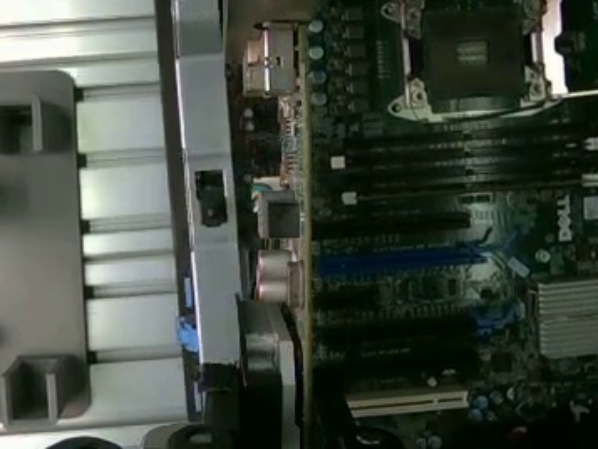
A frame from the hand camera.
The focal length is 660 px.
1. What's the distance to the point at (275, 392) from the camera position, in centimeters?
roughly 13.9 centimeters
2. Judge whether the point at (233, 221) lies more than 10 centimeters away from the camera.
yes
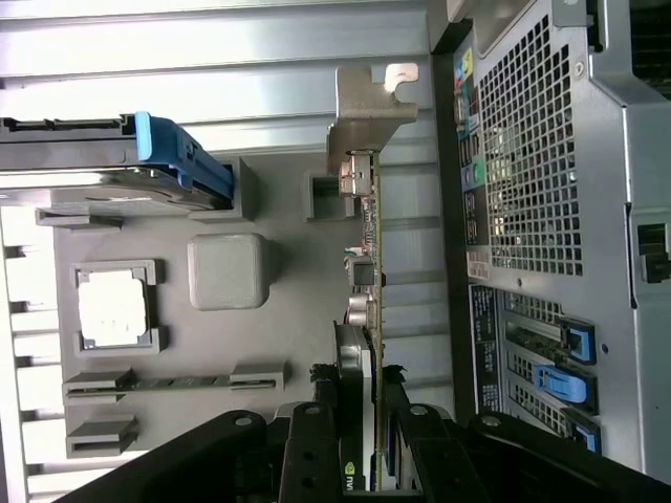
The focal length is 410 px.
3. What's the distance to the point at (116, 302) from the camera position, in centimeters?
roughly 27.5 centimeters
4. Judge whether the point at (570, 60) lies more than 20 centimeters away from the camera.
no
